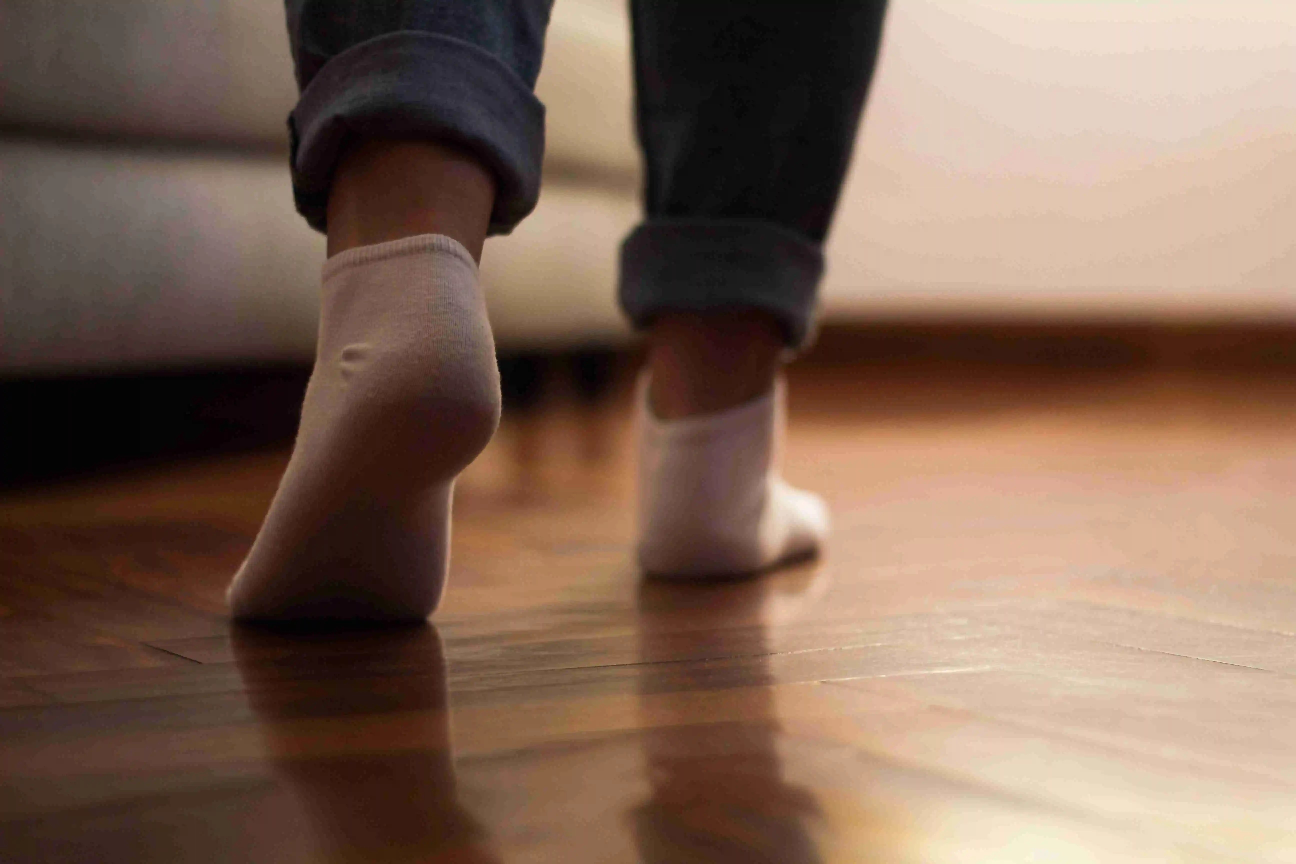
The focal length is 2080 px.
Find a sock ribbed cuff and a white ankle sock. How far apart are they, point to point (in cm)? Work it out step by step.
Sock ribbed cuff: at (397, 253), depth ~ 93.5 cm
White ankle sock: at (379, 439), depth ~ 92.2 cm
Difference in the image plane ~ 8.4 cm
Depth difference = 93.5 - 92.2 = 1.3 cm
Distance = sqrt(difference in the image plane**2 + depth difference**2) = sqrt(8.4**2 + 1.3**2) = 8.5 cm
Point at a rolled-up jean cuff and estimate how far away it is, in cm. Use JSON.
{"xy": [420, 112], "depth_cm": 92.6}
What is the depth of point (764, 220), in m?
1.180
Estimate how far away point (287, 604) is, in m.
1.003
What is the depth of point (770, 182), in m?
1.174
